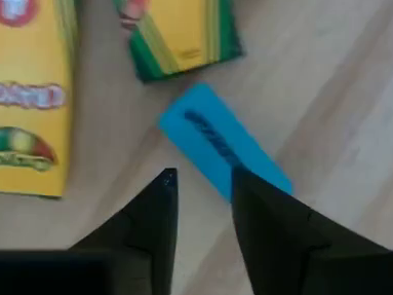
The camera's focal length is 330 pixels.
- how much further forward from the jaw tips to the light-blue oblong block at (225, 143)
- 0.6 inches
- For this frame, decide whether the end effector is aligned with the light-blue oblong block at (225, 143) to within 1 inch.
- yes
